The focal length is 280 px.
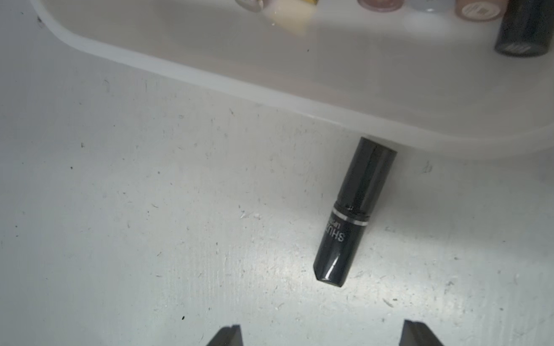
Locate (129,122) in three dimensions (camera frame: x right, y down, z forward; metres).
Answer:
(-0.101, -0.032, 0.207)

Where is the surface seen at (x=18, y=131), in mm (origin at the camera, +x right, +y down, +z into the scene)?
(-206, -31, 248)

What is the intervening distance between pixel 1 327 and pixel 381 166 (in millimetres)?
362

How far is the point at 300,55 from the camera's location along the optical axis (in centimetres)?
16.1

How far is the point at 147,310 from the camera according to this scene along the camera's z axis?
219 millimetres

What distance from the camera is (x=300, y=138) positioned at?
166mm

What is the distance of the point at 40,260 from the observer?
25.5 centimetres

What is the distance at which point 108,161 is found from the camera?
21.8cm

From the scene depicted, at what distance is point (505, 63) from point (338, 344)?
0.555 ft

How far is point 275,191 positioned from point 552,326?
0.159 m

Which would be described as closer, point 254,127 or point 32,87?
point 254,127

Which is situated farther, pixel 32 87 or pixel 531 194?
pixel 32 87

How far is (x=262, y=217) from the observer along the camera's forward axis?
17.9 centimetres

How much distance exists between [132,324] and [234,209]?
0.126 m

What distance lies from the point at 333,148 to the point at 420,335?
0.327 ft

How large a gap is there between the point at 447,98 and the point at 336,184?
2.79 inches

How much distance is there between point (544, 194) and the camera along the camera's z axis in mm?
126

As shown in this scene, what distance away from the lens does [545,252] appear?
5.03 inches

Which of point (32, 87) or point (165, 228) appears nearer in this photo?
point (165, 228)

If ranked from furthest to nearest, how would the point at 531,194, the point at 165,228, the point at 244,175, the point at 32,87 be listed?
the point at 32,87 > the point at 165,228 > the point at 244,175 > the point at 531,194

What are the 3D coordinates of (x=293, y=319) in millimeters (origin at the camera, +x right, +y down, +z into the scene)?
(12, 87, 178)

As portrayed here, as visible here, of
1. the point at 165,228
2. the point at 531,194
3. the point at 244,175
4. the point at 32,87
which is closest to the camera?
the point at 531,194

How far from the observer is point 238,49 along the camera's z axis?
174 millimetres
